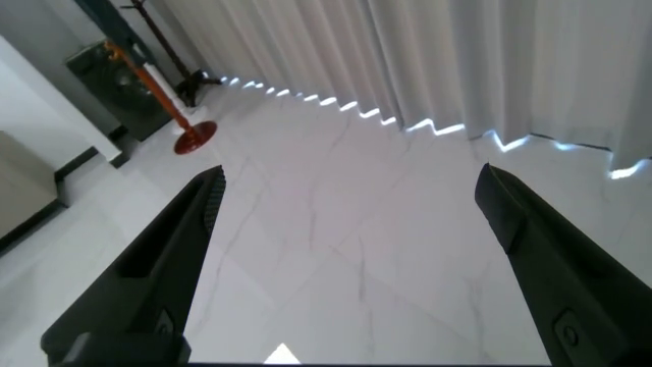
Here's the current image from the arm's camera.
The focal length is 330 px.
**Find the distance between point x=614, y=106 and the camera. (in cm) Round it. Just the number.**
108

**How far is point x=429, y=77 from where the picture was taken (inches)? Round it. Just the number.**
58

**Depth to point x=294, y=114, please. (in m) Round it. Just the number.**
2.33

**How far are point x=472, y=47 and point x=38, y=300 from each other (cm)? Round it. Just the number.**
275

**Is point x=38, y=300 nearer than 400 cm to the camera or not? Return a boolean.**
true

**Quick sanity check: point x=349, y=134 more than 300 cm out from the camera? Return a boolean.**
false

